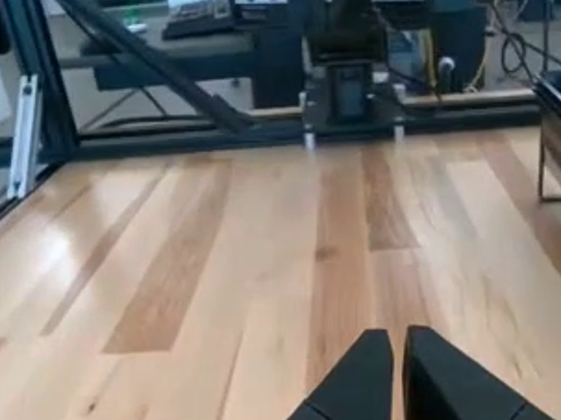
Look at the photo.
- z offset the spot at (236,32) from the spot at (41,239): 0.643 m
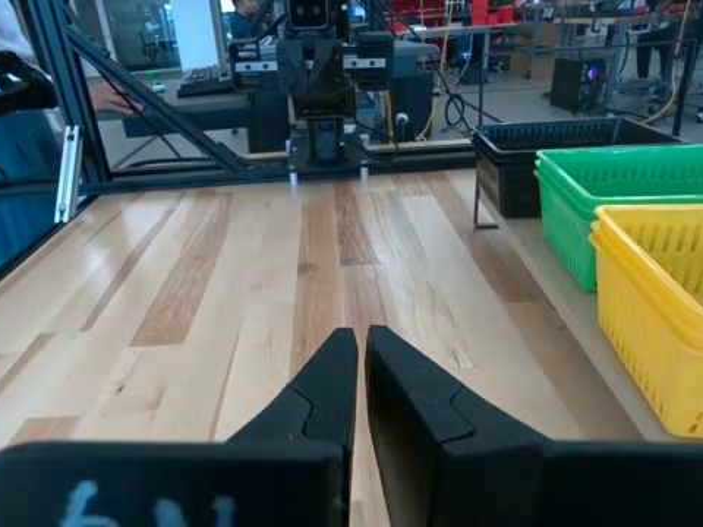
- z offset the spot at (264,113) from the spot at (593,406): 0.805 m
